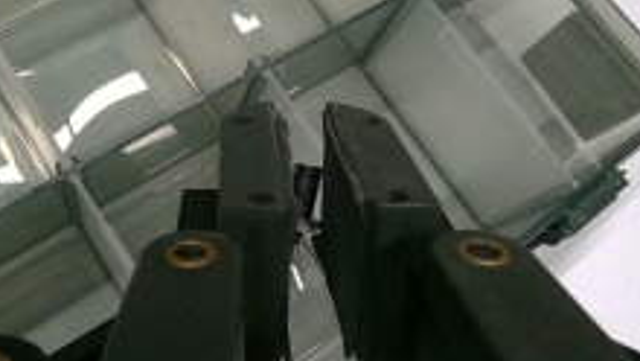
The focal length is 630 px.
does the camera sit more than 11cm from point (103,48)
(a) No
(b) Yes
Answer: (b)
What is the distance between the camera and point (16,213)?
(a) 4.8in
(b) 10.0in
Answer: (a)
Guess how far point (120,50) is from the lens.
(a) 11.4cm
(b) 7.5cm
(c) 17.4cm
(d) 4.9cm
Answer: (c)
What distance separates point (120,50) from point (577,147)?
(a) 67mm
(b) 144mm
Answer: (b)
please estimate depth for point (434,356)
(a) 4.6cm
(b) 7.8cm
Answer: (b)
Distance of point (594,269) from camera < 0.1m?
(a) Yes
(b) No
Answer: (b)
